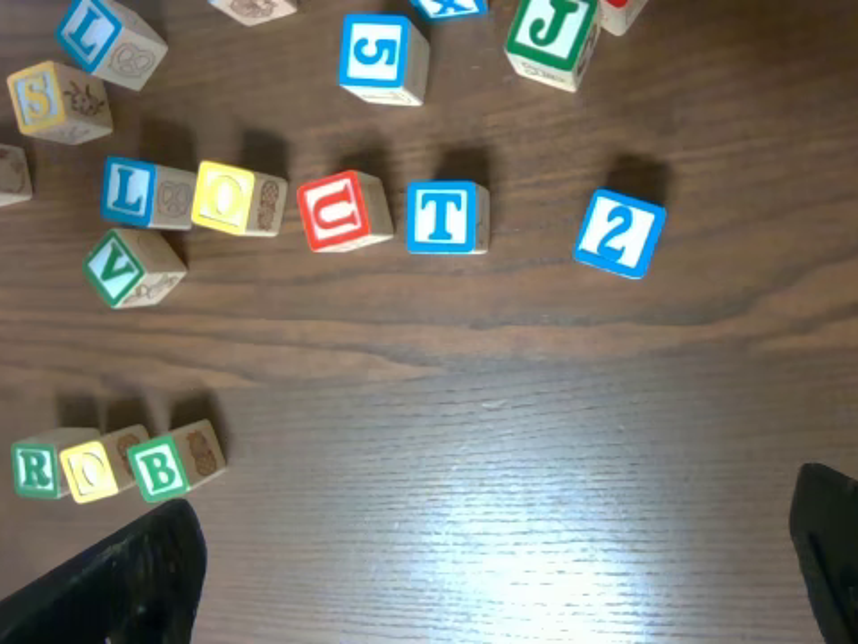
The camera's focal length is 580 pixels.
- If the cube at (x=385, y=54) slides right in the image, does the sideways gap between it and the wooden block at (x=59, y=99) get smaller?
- No.
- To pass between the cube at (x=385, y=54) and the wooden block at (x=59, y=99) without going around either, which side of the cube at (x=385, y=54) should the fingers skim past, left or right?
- Left.
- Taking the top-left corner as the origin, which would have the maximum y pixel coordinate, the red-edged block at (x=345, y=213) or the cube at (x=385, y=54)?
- The red-edged block.
